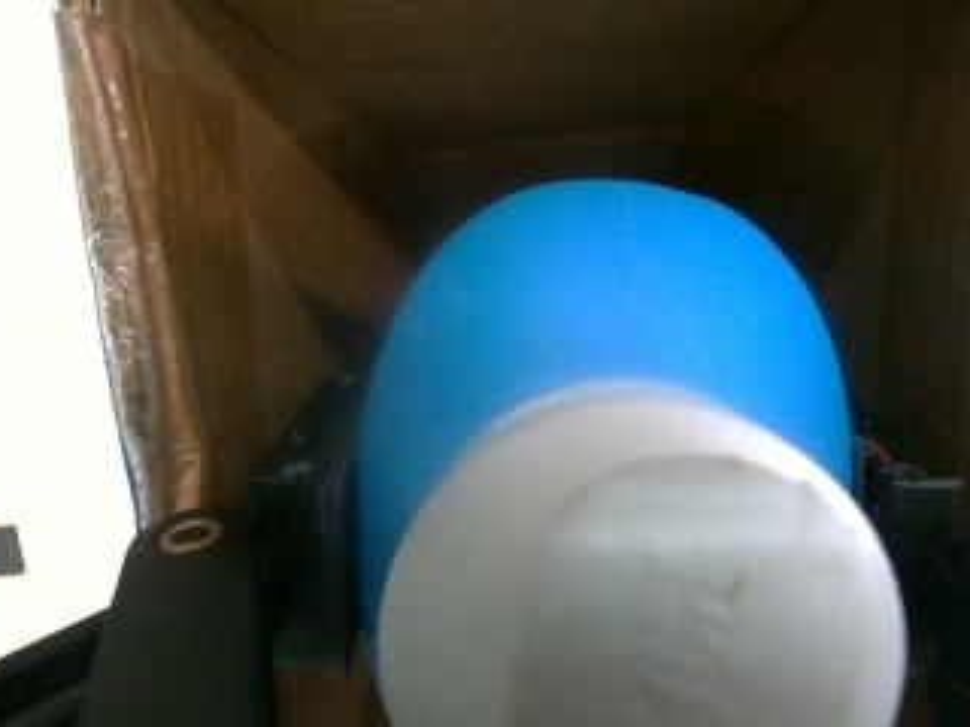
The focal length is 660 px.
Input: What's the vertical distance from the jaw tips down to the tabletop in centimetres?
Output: Around 12.9 centimeters.
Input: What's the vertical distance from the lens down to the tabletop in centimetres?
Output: Around 24.0 centimeters.
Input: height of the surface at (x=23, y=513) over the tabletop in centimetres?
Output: Around 0.0 centimeters.
